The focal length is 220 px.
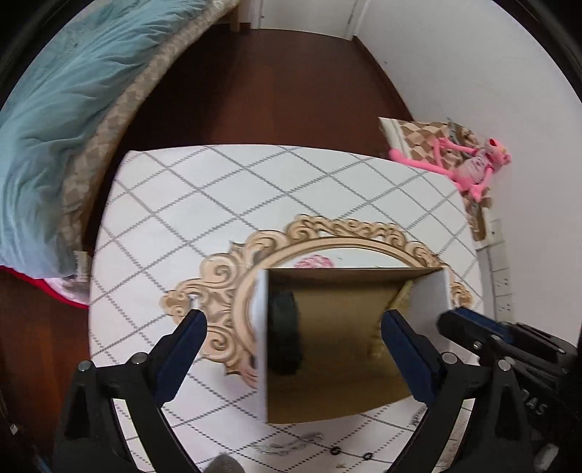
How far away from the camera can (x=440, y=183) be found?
0.310 m

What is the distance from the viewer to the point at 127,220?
0.218m

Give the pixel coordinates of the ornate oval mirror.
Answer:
(233, 291)

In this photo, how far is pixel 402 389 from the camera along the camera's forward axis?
16.1 cm

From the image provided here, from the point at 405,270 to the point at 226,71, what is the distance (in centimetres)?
138.4

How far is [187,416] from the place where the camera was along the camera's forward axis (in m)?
0.166

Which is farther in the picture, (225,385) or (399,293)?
(399,293)

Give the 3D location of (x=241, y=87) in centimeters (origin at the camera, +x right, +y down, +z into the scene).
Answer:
(-26.4, -82.1, 91.5)

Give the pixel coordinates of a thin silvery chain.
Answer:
(287, 446)

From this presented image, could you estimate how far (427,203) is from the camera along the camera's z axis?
290mm

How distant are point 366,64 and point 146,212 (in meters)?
1.842

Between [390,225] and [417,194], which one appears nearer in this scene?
[390,225]

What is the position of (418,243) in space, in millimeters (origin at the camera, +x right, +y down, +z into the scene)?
(167, -4, 265)

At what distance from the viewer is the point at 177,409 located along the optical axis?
167 millimetres

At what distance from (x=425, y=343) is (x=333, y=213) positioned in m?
0.200

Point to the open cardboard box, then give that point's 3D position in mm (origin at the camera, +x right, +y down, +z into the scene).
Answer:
(338, 346), at (48, 103, 213)

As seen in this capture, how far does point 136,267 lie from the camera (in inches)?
8.07

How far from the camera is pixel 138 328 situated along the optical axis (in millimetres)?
187

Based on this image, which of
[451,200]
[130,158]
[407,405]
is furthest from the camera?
[451,200]

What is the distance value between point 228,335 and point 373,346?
0.153 metres
